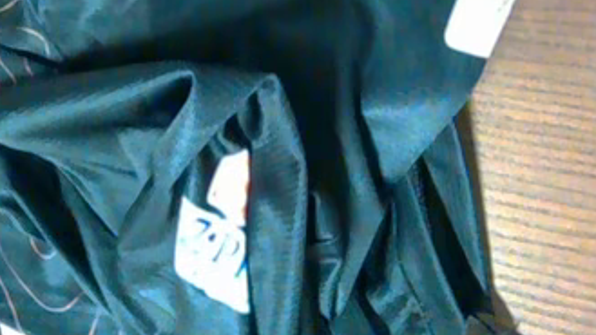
Give me the range from the camera to pixel (468,209). -> 8.8 inches
Estimate the camera's range to pixel (357,250). -> 8.1 inches
At what distance from the camera does pixel (67,314) appear? -> 10.4 inches
